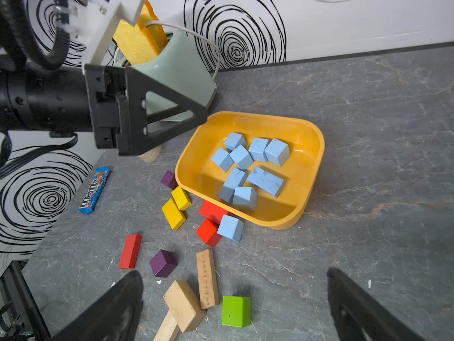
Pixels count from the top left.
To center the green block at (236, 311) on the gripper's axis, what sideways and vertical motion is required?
Right: 0.3 centimeters, down: 17.1 centimeters
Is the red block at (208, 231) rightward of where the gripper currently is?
No
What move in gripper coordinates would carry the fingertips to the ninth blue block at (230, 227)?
Left: 0.7 centimeters, down: 12.2 centimeters, forward: 16.8 centimeters
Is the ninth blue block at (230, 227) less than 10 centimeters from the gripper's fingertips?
No
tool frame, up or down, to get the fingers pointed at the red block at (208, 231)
Down
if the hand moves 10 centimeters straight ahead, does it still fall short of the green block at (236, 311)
No
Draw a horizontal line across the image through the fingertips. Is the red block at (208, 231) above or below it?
Above
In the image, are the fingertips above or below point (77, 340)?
Above
